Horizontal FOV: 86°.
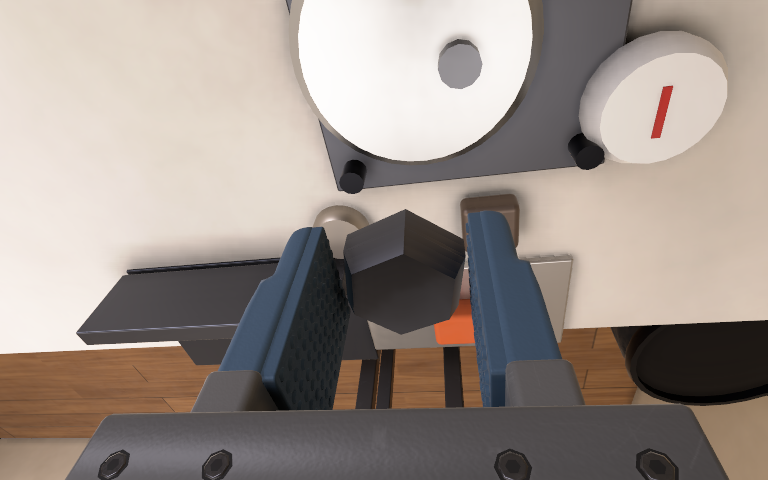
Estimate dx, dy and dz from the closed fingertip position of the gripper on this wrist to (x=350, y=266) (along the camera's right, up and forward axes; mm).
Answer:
(-16, 1, -10)

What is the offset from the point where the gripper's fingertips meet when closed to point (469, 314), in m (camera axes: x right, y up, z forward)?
(0.081, -0.067, 0.293)

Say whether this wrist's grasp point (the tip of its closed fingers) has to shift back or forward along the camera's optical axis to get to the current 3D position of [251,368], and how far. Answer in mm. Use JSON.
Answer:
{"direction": "back", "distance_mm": 47}

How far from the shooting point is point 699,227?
376mm

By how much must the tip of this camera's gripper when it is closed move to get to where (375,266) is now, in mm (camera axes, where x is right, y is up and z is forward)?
(-8, 1, -14)

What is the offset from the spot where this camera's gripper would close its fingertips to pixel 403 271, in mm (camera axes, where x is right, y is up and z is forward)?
(0, 0, -14)

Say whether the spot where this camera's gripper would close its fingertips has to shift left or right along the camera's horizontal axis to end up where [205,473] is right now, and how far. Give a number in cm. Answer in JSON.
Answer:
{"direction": "left", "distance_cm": 3.2}

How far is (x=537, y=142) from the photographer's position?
1.060 ft

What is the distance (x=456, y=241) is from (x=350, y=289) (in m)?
0.035

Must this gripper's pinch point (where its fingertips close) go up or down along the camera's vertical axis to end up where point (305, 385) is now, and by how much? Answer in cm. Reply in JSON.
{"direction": "down", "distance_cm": 2.5}

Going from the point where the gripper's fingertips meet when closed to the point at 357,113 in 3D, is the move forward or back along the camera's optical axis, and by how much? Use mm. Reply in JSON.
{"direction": "forward", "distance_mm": 170}

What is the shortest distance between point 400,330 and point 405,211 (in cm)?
3.9

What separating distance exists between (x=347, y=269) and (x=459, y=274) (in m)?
0.033

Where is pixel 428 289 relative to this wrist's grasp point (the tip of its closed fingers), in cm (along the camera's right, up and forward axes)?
(0.7, -0.6, -1.0)

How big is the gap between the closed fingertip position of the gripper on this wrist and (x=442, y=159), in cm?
21.0

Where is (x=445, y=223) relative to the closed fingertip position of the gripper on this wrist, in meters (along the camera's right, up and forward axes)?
(0.053, 0.024, 0.264)

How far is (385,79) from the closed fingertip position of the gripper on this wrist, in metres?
0.194

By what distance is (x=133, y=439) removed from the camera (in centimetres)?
6.9

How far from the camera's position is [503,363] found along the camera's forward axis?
0.077 metres

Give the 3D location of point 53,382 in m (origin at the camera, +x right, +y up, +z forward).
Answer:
(-1.688, -0.728, 2.121)
